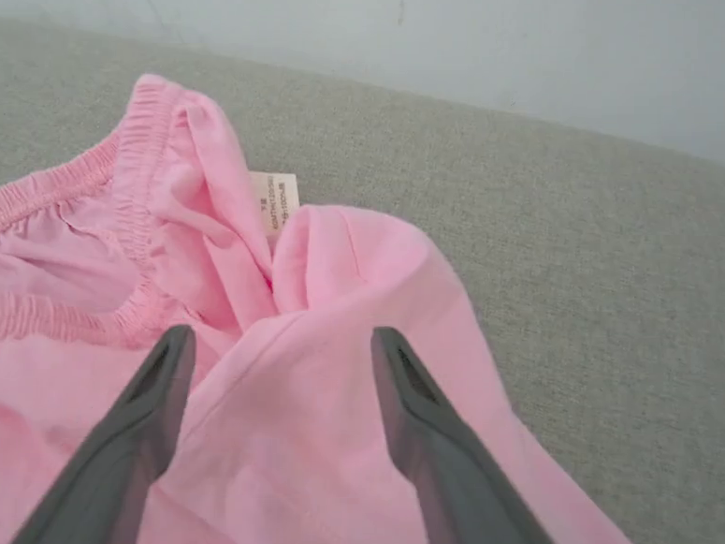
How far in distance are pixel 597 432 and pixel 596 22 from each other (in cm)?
34.6

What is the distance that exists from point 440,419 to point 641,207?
0.821 ft

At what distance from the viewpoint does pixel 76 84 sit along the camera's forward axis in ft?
0.94

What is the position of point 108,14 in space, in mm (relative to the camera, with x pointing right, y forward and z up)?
(-282, 477, 291)

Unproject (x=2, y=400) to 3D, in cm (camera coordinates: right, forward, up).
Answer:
(-10.9, 12.3, -3.9)

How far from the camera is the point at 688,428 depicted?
0.643 ft

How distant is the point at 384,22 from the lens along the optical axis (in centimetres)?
43.0

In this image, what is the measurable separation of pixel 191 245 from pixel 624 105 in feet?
1.42

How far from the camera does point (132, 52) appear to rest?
331 millimetres

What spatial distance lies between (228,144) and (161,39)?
1.414 feet

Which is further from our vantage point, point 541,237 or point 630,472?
point 541,237

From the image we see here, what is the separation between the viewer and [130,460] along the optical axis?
0.221 ft

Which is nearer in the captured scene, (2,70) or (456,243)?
(456,243)

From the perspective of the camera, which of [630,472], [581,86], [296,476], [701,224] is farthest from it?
[581,86]

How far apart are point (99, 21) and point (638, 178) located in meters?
0.55

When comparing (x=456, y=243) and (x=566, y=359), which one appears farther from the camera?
(x=456, y=243)

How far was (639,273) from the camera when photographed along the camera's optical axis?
0.802ft

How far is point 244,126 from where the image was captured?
27.7 centimetres

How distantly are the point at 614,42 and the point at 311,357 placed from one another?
41.2 cm

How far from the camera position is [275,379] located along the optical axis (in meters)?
0.12

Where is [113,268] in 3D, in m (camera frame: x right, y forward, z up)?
(-0.107, 0.185, 0.002)

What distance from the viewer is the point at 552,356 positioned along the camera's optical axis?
0.672 ft

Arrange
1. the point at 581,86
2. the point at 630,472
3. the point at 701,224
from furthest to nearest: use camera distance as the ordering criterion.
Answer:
the point at 581,86, the point at 701,224, the point at 630,472
